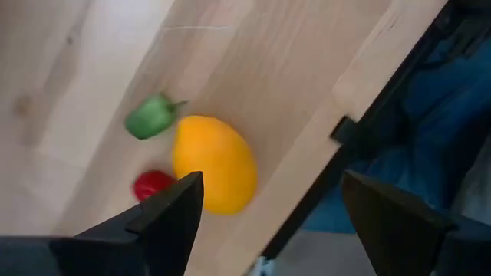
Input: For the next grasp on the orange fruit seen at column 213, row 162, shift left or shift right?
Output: left
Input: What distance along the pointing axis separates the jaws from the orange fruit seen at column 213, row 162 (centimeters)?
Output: 4.2
